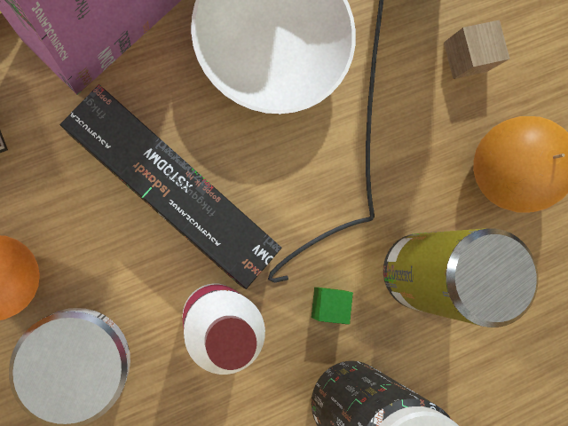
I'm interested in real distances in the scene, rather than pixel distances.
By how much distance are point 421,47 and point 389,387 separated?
30.1 cm

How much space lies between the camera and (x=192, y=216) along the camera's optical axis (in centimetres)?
42.1

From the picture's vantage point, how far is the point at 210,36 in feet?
1.502

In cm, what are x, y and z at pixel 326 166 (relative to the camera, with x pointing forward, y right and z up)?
(48.6, 3.6, 4.0)

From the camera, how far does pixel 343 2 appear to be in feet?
1.496

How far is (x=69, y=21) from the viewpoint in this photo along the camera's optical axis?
340 mm

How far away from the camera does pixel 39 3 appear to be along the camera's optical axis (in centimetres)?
29.6

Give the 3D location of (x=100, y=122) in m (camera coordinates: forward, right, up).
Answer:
(0.413, -0.138, 0.069)

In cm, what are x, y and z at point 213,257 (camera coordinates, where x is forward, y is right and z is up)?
(42.2, -5.4, -3.4)

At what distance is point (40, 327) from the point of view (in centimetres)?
40.0

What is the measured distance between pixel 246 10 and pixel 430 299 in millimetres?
282

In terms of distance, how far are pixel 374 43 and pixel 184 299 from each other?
27.8 centimetres

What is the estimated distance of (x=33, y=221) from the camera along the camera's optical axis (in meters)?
0.436

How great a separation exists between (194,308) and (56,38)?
0.192m

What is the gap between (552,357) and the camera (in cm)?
51.4

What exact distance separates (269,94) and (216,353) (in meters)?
0.237

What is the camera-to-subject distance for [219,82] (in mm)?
444

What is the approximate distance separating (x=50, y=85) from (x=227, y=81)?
145 mm
